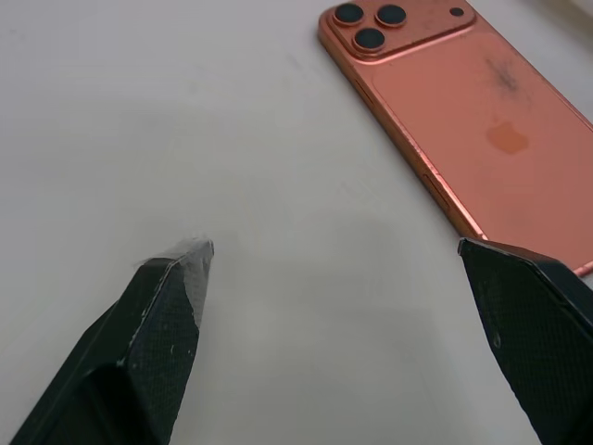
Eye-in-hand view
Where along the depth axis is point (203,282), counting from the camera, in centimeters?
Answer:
9.2 cm.
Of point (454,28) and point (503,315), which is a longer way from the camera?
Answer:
Point (454,28).
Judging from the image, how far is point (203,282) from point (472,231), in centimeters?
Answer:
9.1 cm.
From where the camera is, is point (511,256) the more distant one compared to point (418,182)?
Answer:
No.
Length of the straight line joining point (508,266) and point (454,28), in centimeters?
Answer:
13.0 cm.
